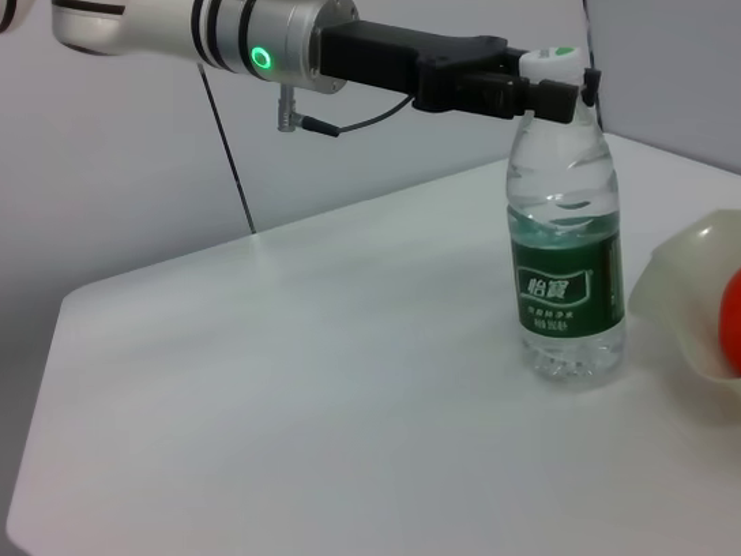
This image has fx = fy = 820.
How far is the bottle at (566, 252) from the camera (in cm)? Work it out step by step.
Real span ≈ 14.8 cm
Endpoints: (559, 124), (573, 380)
Apparent span = √((573 − 559)² + (380 − 124)²) = 256 px
Depth = focal length × real span ÷ apparent span = 820 × 14.8 ÷ 256 = 47.4 cm
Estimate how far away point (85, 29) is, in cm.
50.5
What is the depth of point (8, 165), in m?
0.799
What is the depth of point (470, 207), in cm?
81.6
